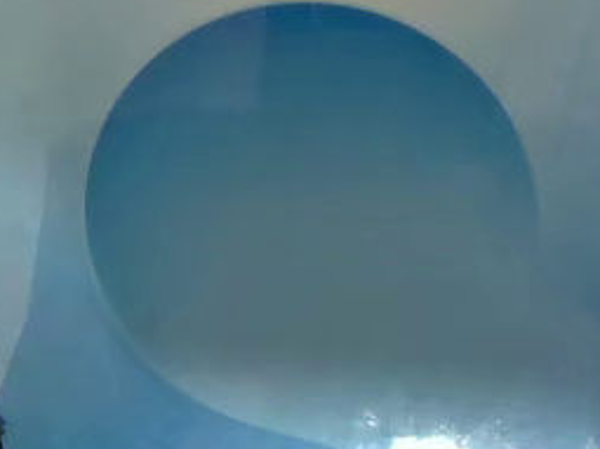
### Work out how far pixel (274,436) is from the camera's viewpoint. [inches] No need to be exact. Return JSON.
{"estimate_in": 3}

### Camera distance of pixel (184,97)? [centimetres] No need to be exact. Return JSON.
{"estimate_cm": 8}

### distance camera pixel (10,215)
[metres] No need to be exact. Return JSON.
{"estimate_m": 0.08}

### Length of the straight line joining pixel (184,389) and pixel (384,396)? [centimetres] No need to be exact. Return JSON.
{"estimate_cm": 2}

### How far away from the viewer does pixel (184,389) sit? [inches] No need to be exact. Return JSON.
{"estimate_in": 3}

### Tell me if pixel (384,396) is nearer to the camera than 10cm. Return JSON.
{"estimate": true}

